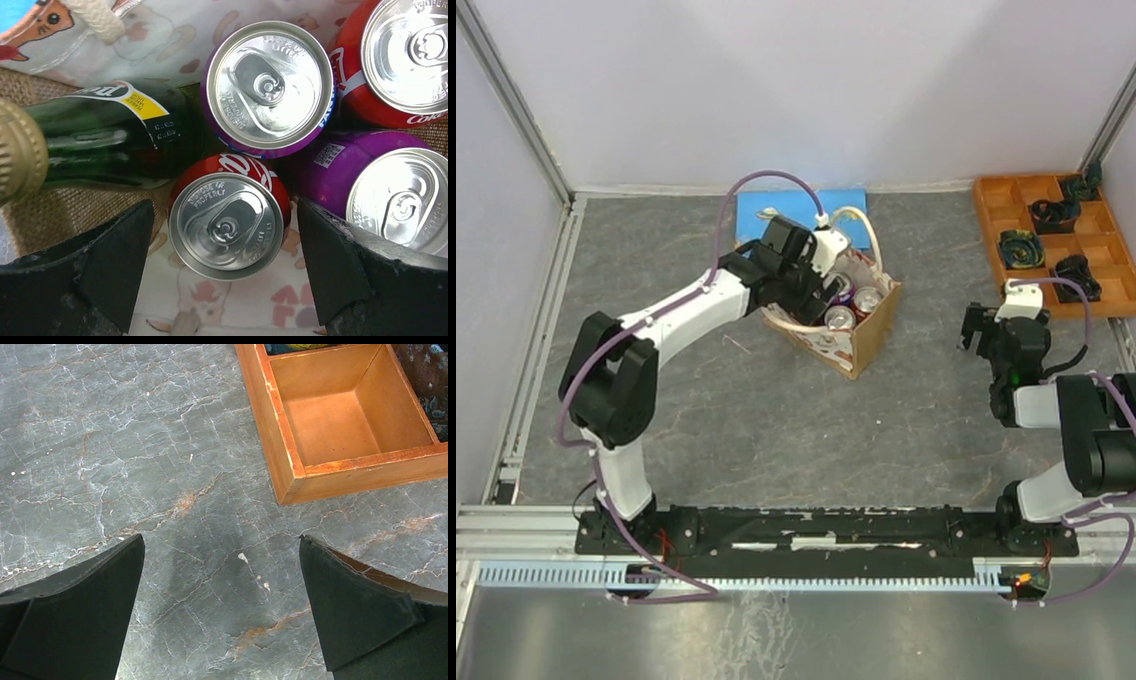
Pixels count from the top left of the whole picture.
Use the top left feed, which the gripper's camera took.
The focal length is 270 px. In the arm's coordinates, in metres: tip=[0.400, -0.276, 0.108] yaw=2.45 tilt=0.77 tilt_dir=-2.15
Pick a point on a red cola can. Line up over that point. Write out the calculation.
Red cola can: at (227, 222)
Where the gripper would land: (224, 202)
Error right in the picture ≈ 0.004 m
Error up in the picture ≈ -0.005 m
Picture right, in the arm's axes = (cos(yaw), sin(yaw)) = (cos(2.45), sin(2.45)) = (-0.770, 0.638)
Picture up, in the arm's axes = (-sin(yaw), cos(yaw)) = (-0.638, -0.770)
Move = error right × picture right + error up × picture up = 0.004 × (-0.770, 0.638) + (-0.005) × (-0.638, -0.770) = (0.000, 0.006) m
Target = tip + move = (0.400, -0.276) + (0.000, 0.006) = (0.400, -0.270) m
Distance to move = √(0.000² + 0.006²) = 0.006 m
Lined up already (within 0.02 m)? 0.006 < 0.02, so yes
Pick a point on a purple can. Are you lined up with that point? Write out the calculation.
Purple can: at (268, 87)
Where the gripper would land: (224, 202)
Error right in the picture ≈ 0.022 m
Error up in the picture ≈ 0.058 m
Picture right, in the arm's axes = (cos(yaw), sin(yaw)) = (cos(2.45), sin(2.45)) = (-0.770, 0.638)
Picture up, in the arm's axes = (-sin(yaw), cos(yaw)) = (-0.638, -0.770)
Move = error right × picture right + error up × picture up = 0.022 × (-0.770, 0.638) + 0.058 × (-0.638, -0.770) = (-0.054, -0.031) m
Target = tip + move = (0.400, -0.276) + (-0.054, -0.031) = (0.346, -0.307) m
Distance to move = √((-0.054)² + (-0.031)²) = 0.062 m
Lined up (within 0.02 m)? 0.062 ≥ 0.02, so no
